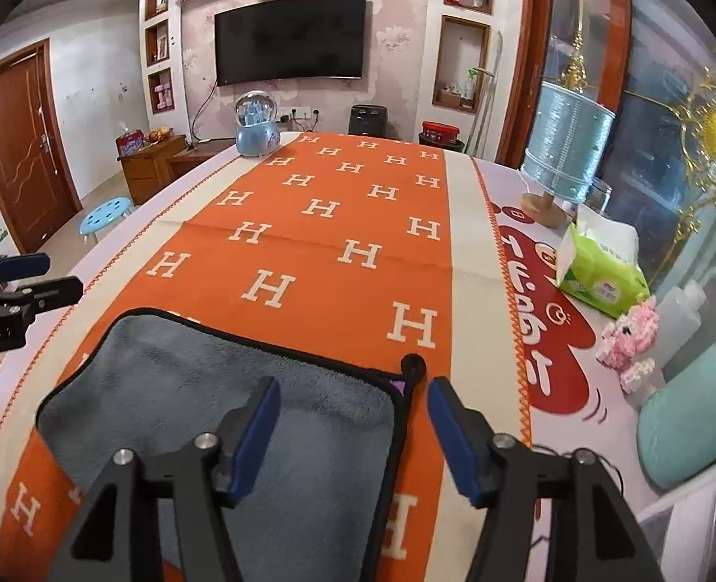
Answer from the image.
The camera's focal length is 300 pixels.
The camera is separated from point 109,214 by one hundred centimetres.
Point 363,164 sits fifty-six centimetres from the camera.
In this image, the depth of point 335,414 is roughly twenty centimetres.
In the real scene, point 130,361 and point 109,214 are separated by one hundred thirty centimetres, point to point.
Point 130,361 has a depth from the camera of twenty-one centimetres.
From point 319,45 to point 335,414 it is two hundred eight centimetres.
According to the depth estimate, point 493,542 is four centimetres from the camera.
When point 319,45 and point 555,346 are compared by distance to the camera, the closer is point 555,346.
